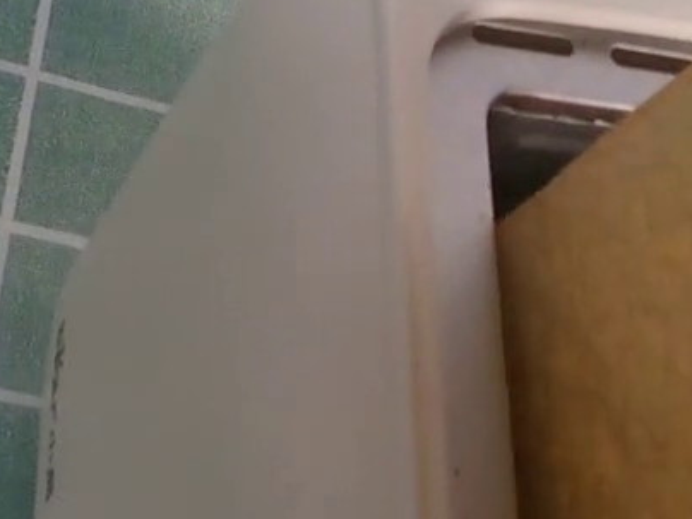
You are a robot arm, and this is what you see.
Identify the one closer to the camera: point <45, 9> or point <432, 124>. point <432, 124>
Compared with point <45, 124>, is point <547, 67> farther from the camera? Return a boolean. false
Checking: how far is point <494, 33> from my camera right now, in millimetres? 177 millimetres
